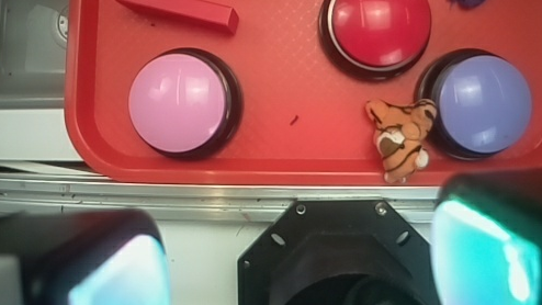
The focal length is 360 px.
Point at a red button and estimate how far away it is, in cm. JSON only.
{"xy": [376, 20], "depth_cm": 26.6}
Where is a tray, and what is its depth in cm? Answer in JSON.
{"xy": [302, 146], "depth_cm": 29.0}
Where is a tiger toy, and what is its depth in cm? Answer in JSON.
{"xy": [401, 137], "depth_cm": 26.6}
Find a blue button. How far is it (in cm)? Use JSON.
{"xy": [480, 102], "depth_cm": 26.7}
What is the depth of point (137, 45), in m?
0.29
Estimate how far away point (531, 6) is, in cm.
30.1
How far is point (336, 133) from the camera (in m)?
0.29
